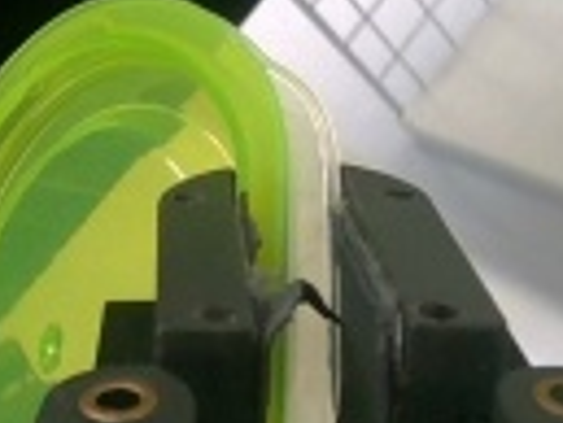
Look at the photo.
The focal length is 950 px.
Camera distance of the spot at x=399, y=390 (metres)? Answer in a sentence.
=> Relative to the camera, the spot at x=399, y=390 sits at a depth of 0.080 m.
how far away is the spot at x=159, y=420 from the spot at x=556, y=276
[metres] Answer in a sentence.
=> The 3D distance between the spot at x=556, y=276 and the spot at x=159, y=420 comes to 0.307 m.
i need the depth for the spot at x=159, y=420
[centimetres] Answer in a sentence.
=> The distance from the camera to the spot at x=159, y=420 is 6.9 cm.
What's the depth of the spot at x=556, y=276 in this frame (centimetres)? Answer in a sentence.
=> Relative to the camera, the spot at x=556, y=276 sits at a depth of 35.6 cm.
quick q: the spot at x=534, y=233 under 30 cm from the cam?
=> no
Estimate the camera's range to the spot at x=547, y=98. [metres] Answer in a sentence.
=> The spot at x=547, y=98 appears at a camera distance of 0.387 m.
